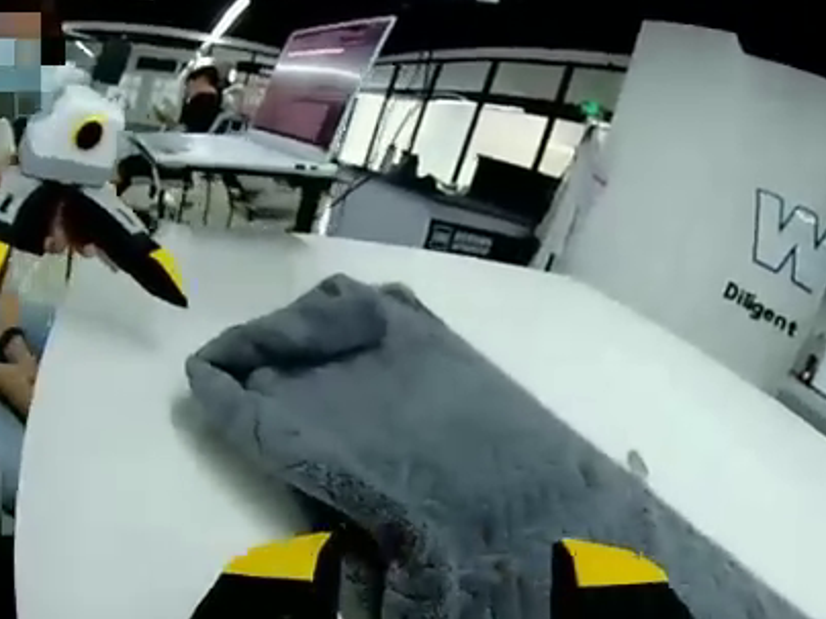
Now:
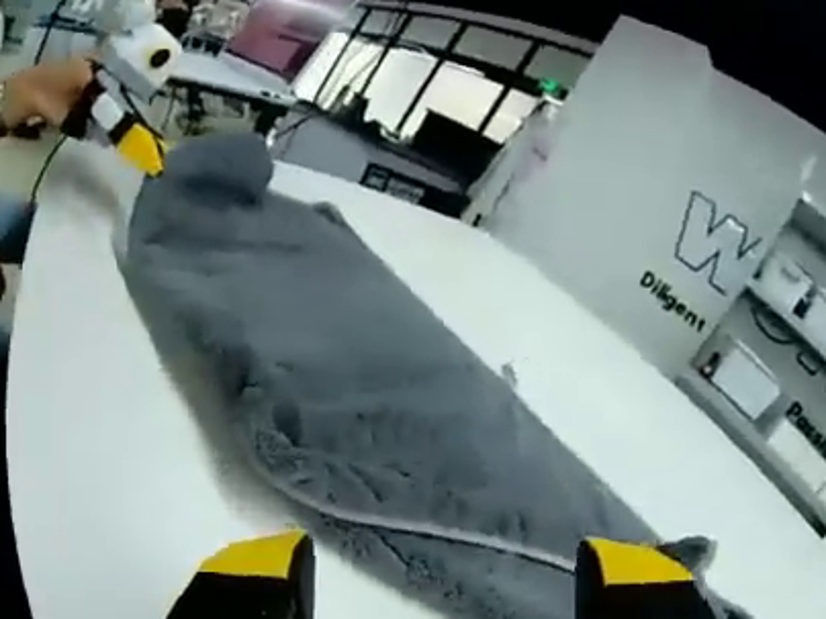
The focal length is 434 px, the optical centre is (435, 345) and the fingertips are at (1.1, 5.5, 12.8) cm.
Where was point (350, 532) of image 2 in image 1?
out of view
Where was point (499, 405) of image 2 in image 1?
[635, 512]
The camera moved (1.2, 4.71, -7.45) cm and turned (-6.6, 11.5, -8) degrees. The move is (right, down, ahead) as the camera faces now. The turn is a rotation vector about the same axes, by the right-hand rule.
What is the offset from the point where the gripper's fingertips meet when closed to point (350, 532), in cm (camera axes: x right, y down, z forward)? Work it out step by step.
In image 1: out of view, so can't triangulate
Depth: about 18.9 cm
Right of the camera: about -4.0 cm
Down from the camera: about 8.9 cm
Offset = (right, down, depth) - fingertips = (-4.0, 8.9, 18.9) - (1.1, 5.5, 12.8) = (-5.1, 3.4, 6.1) cm
Between the fingers? no
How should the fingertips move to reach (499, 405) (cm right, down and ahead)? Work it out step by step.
In image 1: (635, 512)
Lens distortion: too large to triangulate
Depth: about 37.5 cm
Right of the camera = (x - centre x) * depth / focal length = (499 - 435) * 37.5 / 434 = 5.5 cm
Down from the camera = (y - centre y) * depth / focal length = (405 - 345) * 37.5 / 434 = 5.2 cm
Offset = (right, down, depth) - fingertips = (5.5, 5.2, 37.5) - (1.1, 5.5, 12.8) = (4.4, -0.3, 24.7) cm
Between the fingers? no
